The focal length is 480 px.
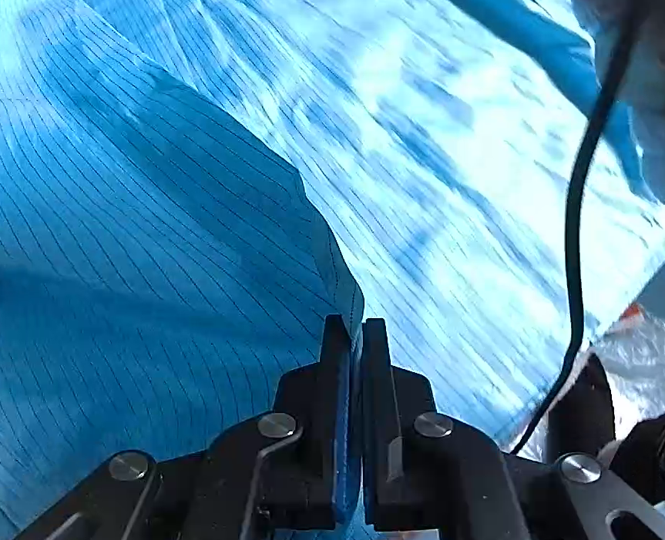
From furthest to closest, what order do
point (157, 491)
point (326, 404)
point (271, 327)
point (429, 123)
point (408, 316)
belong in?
1. point (429, 123)
2. point (408, 316)
3. point (271, 327)
4. point (326, 404)
5. point (157, 491)

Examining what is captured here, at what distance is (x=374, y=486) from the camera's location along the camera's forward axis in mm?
75

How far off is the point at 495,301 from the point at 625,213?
0.141 metres

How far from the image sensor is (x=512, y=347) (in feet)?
0.727

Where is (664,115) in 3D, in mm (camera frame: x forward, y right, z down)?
(112, 101, -44)

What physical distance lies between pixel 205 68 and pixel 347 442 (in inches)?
11.21

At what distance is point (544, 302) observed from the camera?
24.1 cm

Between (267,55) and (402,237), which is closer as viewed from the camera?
(402,237)

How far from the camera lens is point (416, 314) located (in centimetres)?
22.4

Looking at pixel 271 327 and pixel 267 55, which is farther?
pixel 267 55

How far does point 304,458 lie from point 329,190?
192 millimetres

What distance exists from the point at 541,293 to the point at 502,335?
41 millimetres

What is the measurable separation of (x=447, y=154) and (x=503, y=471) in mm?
250

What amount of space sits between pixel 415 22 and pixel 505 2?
97 millimetres

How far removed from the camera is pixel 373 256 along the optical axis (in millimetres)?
238

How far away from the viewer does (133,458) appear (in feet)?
0.238

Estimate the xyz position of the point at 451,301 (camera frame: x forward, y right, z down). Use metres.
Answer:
(0.232, 0.059, 0.016)

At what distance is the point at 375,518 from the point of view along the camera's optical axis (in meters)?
0.071

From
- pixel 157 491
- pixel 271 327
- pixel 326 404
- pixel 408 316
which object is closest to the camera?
pixel 157 491

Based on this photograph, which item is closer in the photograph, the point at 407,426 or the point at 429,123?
the point at 407,426

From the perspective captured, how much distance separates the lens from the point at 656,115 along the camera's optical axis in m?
0.114

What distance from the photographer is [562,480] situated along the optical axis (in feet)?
0.215

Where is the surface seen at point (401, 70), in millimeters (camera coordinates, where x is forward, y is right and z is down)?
(329, 51, -148)
